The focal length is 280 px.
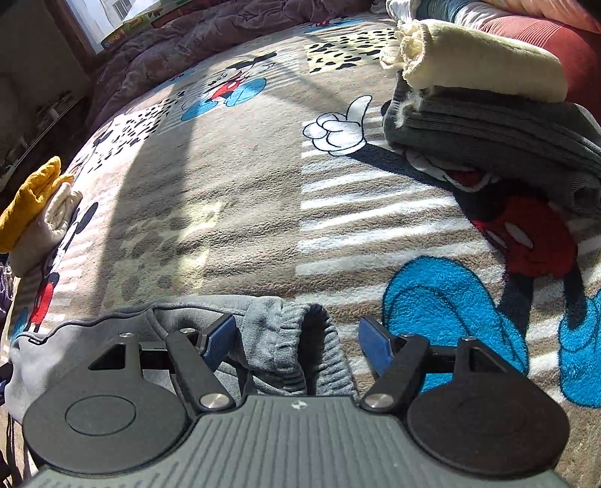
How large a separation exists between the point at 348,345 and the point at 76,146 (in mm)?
1932

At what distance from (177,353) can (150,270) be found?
0.646 ft

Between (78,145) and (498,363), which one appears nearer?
(498,363)

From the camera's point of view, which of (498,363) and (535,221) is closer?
(498,363)

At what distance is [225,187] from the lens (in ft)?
0.910

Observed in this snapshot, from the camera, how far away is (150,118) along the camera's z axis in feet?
1.979

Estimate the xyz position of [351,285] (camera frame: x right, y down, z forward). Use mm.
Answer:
(34, 20, 174)

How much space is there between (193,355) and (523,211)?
9.23 inches

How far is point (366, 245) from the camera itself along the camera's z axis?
18.9 centimetres

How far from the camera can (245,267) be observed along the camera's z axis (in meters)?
0.210

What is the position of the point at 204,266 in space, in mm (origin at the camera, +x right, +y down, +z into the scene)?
(-76, 10, 223)

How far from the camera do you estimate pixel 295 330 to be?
13.2 centimetres

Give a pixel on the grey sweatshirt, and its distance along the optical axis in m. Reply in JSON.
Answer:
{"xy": [285, 338], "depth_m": 0.131}

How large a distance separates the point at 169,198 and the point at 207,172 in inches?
2.14

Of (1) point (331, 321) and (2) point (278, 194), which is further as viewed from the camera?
(2) point (278, 194)

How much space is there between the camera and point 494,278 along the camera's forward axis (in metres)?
0.146

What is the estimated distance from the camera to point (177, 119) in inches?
19.14

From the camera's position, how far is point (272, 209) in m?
0.238

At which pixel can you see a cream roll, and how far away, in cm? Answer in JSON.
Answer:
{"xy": [484, 63], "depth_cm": 13.9}
